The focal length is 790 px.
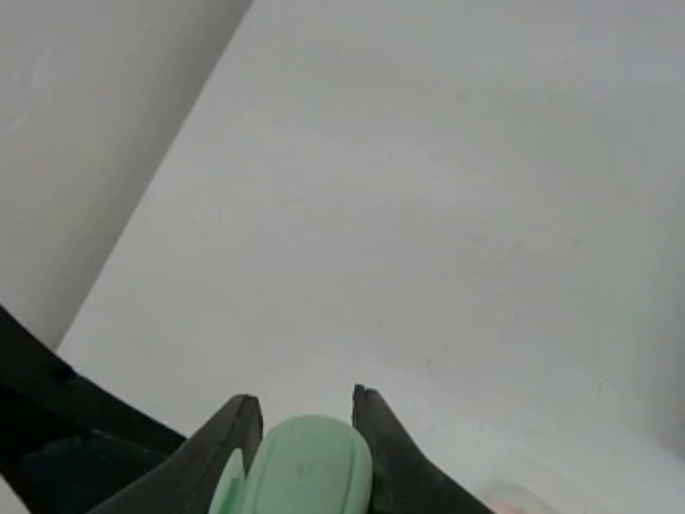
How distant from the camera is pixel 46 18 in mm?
597

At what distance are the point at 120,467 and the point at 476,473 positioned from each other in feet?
0.863

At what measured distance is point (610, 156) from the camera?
1.393 feet

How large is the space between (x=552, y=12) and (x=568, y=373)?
0.733ft

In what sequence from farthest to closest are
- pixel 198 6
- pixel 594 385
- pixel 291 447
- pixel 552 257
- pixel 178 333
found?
1. pixel 198 6
2. pixel 178 333
3. pixel 552 257
4. pixel 594 385
5. pixel 291 447

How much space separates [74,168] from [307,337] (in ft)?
0.907

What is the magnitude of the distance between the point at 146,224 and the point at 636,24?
15.51 inches

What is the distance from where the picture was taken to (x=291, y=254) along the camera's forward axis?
1.759ft

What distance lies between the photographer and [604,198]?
1.368ft

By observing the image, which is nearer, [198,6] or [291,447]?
[291,447]

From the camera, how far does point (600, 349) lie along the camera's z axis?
1.275ft

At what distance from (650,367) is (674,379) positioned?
12mm

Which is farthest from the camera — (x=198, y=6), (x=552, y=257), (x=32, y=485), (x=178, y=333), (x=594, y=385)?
(x=198, y=6)

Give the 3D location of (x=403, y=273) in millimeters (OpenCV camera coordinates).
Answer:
(36, 11, 476)

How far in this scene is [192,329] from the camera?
1.860 feet

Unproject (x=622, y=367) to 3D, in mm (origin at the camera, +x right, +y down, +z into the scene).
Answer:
(135, 54, 379)

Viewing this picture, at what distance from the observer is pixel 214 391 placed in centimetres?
53.2

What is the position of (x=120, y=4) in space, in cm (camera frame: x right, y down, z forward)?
(-17.6, -19.8, 63.0)

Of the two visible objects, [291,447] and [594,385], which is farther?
[594,385]

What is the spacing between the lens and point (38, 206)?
63.9 cm

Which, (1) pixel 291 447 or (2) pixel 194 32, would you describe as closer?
(1) pixel 291 447

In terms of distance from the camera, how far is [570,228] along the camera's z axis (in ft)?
1.385

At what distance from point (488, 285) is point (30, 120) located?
388 millimetres
